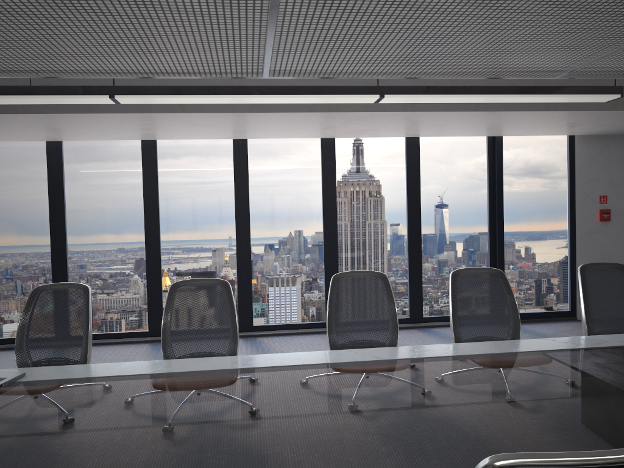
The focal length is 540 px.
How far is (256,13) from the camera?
6.51ft

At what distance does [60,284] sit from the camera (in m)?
3.55

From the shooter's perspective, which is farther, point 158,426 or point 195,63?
point 195,63

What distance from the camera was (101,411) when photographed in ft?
7.65

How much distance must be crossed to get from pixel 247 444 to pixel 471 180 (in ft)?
20.1

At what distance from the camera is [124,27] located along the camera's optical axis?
2.09 metres

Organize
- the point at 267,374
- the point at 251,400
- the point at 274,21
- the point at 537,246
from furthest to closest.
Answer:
the point at 537,246
the point at 267,374
the point at 251,400
the point at 274,21

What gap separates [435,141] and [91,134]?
4330 mm

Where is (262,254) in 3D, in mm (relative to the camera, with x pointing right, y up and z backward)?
(-651, -268, -7086)

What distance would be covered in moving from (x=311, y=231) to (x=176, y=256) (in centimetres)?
178

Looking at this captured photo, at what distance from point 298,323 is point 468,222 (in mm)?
2692

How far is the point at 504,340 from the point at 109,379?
7.60 ft

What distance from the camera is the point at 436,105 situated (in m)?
5.29

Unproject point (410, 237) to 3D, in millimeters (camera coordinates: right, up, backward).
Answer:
(1329, -45, -7298)

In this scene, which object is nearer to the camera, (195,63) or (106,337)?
(195,63)

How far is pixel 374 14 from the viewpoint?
6.68 feet

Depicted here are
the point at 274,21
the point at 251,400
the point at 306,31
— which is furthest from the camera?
the point at 251,400

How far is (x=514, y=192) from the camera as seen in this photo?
7399 mm

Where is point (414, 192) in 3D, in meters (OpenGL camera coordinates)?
(1.38, 0.56, -7.28)

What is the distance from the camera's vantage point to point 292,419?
2175mm

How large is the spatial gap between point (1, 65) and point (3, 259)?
4910 millimetres

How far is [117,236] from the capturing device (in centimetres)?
687

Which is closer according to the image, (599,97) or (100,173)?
(599,97)
